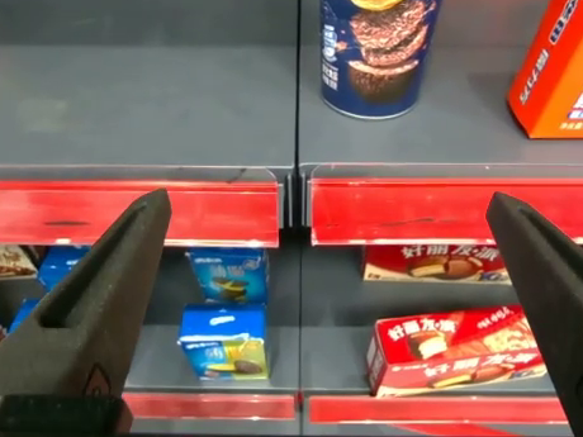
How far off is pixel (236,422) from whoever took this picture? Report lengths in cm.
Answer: 53.9 centimetres or so.
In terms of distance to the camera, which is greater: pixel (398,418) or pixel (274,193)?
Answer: That's pixel (398,418).
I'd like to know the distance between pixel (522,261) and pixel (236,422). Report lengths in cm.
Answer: approx 52.2 centimetres
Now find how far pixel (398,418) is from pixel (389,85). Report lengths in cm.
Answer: Looks like 44.2 centimetres.
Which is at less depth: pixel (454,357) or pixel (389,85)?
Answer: Pixel (389,85) is nearer the lens.
